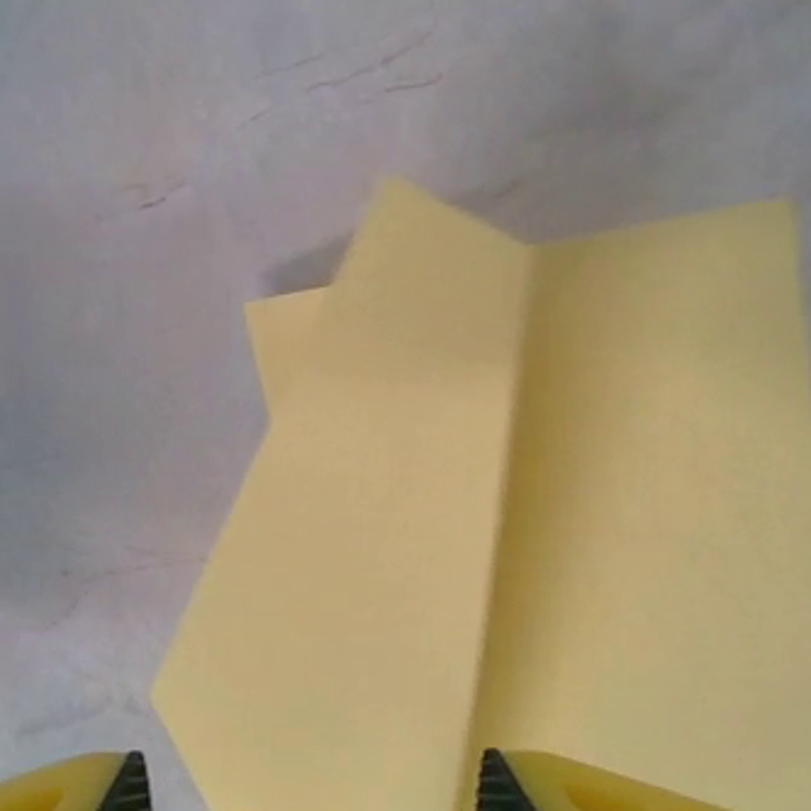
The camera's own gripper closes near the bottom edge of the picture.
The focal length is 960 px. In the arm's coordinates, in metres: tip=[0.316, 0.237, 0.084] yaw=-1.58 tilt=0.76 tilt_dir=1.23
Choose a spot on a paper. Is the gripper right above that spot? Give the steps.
Paper: at (658, 641)
Where the gripper would land: (643, 576)
Gap right in the picture ≈ 0.003 m
Gap up in the picture ≈ -0.010 m
Picture right, in the arm's axes = (cos(yaw), sin(yaw)) = (cos(-1.58), sin(-1.58)) = (-0.009, -1.000)
Picture up, in the arm's axes = (-sin(yaw), cos(yaw)) = (1.000, -0.009)
Move = gap right × picture right + gap up × picture up = 0.003 × (-0.009, -1.000) + (-0.010) × (1.000, -0.009) = (-0.010, -0.003) m
Target = tip + move = (0.316, 0.237) + (-0.010, -0.003) = (0.306, 0.234) m
Distance to move = √((-0.010)² + (-0.003)²) = 0.010 m
Lined up (within 0.02 m)? 0.010 < 0.02, so yes
